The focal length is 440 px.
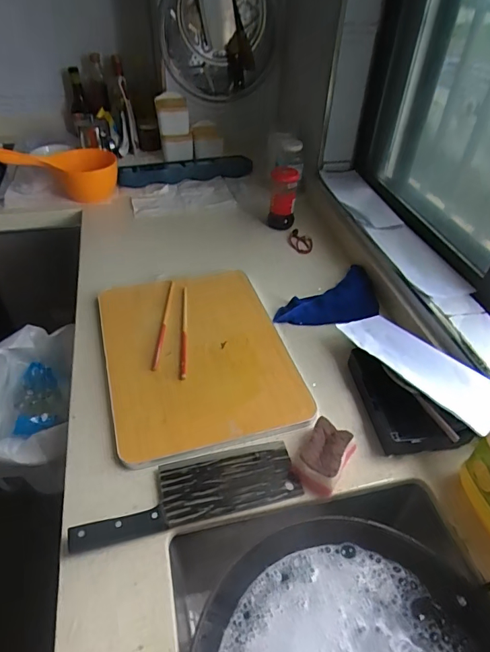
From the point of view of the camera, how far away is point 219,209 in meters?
1.190

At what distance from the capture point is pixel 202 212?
1176 mm

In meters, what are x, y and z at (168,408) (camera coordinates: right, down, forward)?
(-0.116, 0.125, 0.665)

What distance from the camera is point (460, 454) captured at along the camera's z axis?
631 mm

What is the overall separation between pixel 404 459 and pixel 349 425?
0.089 m

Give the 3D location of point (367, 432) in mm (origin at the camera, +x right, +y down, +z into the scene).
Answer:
(184, 160, 657)

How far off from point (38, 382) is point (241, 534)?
47.0 centimetres

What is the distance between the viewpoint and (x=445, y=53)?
3.019 feet

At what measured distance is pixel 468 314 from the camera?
30.30 inches

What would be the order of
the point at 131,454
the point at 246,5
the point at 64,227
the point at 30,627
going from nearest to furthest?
1. the point at 131,454
2. the point at 64,227
3. the point at 246,5
4. the point at 30,627

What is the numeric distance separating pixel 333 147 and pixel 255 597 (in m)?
1.064

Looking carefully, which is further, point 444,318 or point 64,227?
point 64,227

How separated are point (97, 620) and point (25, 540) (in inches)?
60.84

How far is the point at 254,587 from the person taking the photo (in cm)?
53.2

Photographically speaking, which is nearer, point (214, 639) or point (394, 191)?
point (214, 639)

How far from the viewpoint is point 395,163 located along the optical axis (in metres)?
1.109

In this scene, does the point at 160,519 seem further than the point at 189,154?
No

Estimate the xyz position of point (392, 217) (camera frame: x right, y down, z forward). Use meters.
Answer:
(0.339, -0.250, 1.009)

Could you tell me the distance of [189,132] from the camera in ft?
4.575

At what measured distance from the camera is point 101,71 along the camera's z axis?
1515mm

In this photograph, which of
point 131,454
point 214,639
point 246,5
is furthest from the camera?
point 246,5

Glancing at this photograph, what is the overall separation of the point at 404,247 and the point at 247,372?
0.450m

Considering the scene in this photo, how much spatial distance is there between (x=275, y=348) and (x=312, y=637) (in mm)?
411
